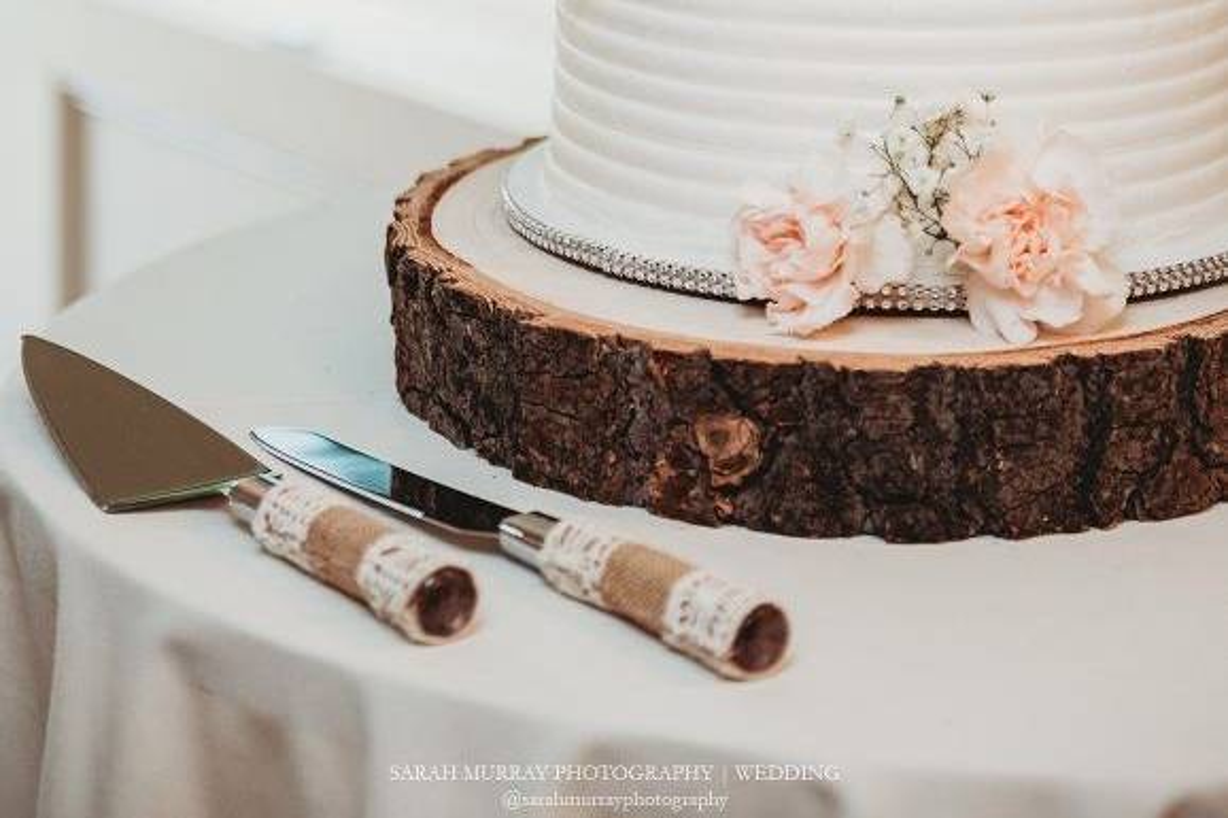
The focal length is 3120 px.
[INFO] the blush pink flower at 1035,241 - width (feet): 0.3
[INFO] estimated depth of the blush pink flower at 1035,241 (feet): 4.5
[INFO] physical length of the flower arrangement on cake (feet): 0.6
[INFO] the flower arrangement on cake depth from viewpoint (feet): 4.6
